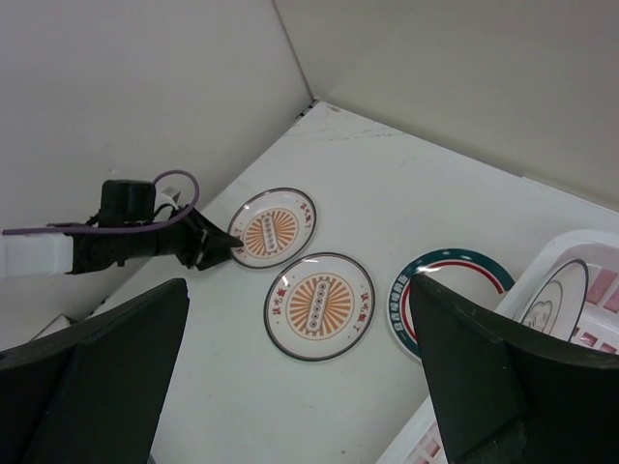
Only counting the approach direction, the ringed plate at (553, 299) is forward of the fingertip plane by 119 mm.
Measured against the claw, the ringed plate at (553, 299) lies right.
